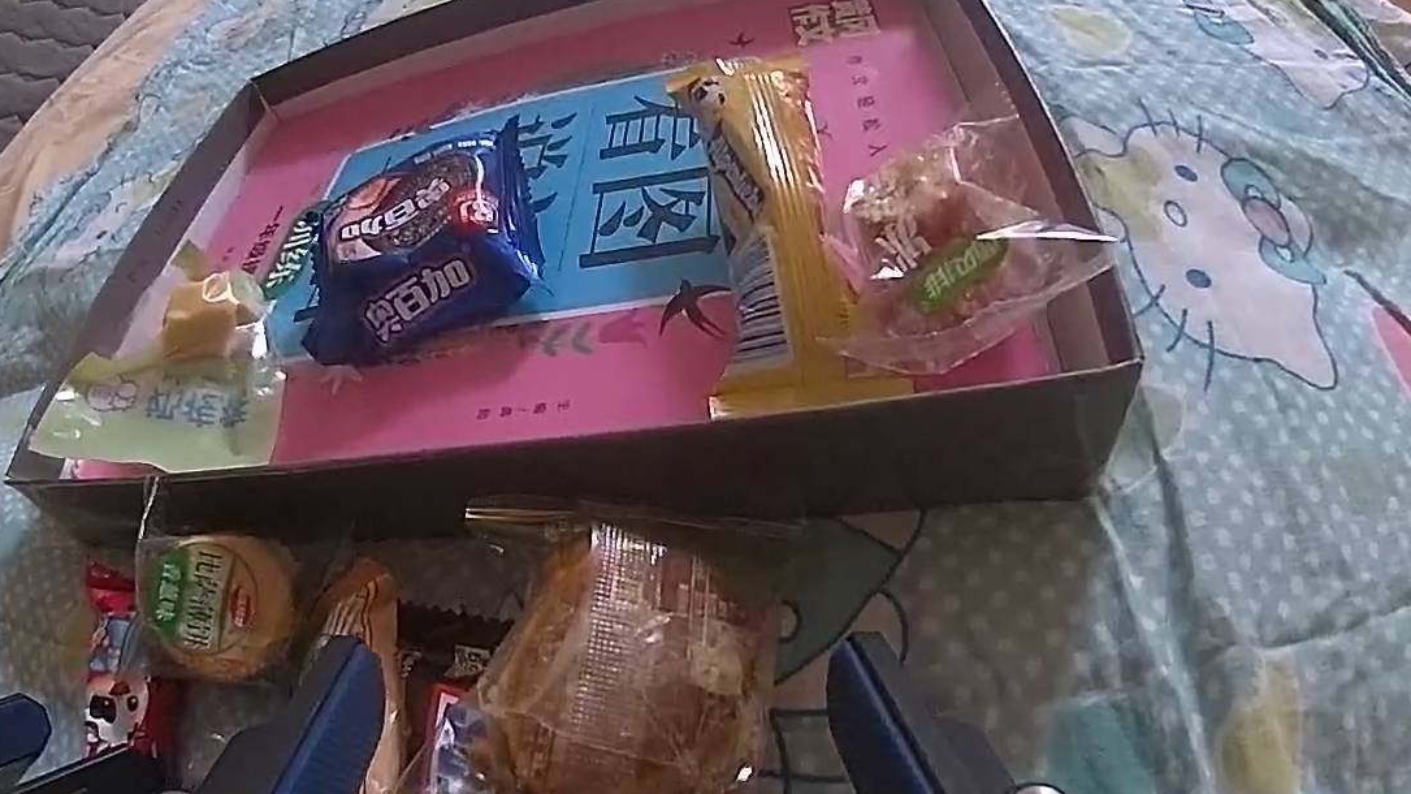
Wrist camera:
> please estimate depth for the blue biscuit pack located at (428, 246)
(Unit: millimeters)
200 mm
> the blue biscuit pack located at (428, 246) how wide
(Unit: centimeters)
6.3 cm
